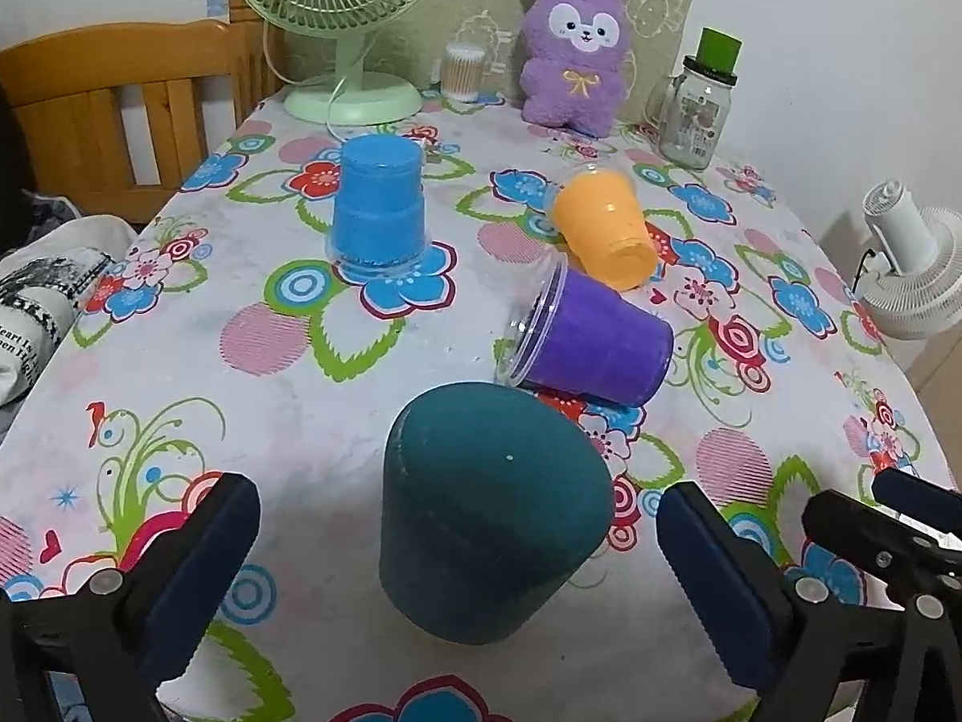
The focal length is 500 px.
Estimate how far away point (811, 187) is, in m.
0.710
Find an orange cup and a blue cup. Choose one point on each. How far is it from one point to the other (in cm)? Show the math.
Orange cup: pixel (599, 217), depth ≈ 33.0 cm
Blue cup: pixel (380, 232), depth ≈ 31.5 cm
Offset across the image ≈ 15.1 cm
Depth offset = 33.0 - 31.5 = 1.5 cm
Distance = √(offset across the image² + depth offset²) = √(15.1² + 1.5²) = 15.2 cm
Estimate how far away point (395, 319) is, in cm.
30.9
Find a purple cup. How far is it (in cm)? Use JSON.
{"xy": [577, 337], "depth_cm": 23.6}
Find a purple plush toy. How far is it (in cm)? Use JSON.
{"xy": [577, 28], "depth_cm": 51.2}
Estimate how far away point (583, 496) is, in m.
0.118
